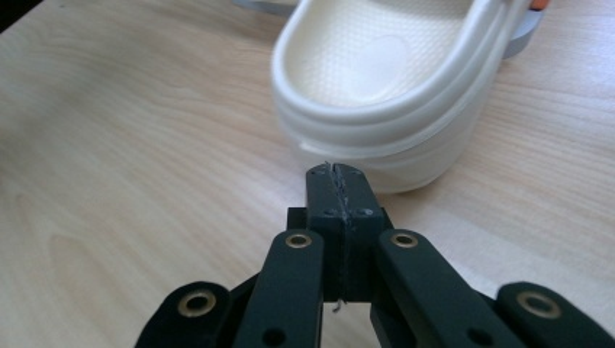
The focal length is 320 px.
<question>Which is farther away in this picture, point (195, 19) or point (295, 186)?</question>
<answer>point (195, 19)</answer>
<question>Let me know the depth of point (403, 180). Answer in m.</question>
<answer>0.138</answer>
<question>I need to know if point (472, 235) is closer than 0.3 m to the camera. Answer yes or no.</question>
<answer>yes</answer>
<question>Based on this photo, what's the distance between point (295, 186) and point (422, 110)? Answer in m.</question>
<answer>0.087</answer>
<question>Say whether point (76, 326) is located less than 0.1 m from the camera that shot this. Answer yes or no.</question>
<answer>no</answer>
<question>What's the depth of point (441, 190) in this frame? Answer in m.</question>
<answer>0.148</answer>
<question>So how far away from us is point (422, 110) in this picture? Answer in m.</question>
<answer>0.098</answer>
